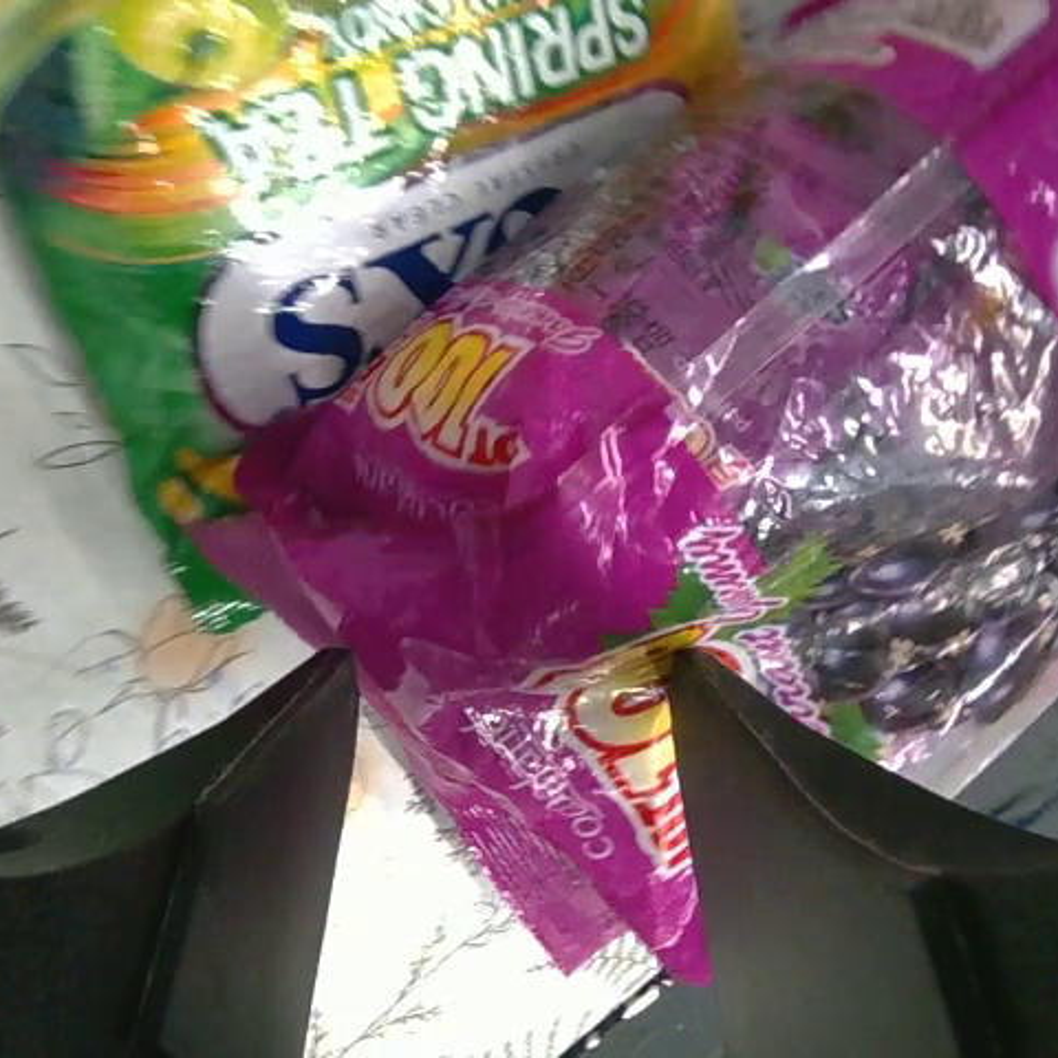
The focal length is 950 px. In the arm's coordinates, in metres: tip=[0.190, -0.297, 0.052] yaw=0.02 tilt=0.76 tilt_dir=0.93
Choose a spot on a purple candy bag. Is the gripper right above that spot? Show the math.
Purple candy bag: at (803, 428)
Spot straight below the gripper: (517, 658)
Gap right in the picture: about 0.019 m
Gap up in the picture: about 0.042 m
Picture right, in the arm's axes = (cos(yaw), sin(yaw)) = (cos(0.02), sin(0.02)) = (1.000, 0.020)
Picture up, in the arm's axes = (-sin(yaw), cos(yaw)) = (-0.020, 1.000)
Move = gap right * picture right + gap up * picture up = 0.019 * (1.000, 0.020) + 0.042 * (-0.020, 1.000) = (0.018, 0.042) m
New position = tip + move = (0.190, -0.297) + (0.018, 0.042) = (0.208, -0.255) m
Length of the move = sqrt(0.018^2 + 0.042^2) = 0.046 m
Lined up (within 0.02 m)? 0.046 >= 0.02, so no
